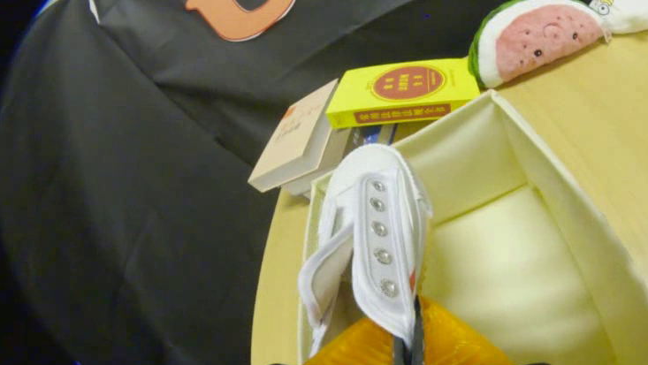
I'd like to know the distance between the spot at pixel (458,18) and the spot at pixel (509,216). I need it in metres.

0.602

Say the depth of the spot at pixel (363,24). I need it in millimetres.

612

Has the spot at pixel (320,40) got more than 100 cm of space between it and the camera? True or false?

false

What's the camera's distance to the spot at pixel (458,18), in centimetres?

54.0

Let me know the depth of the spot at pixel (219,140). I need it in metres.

0.928

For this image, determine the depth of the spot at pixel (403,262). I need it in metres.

0.127

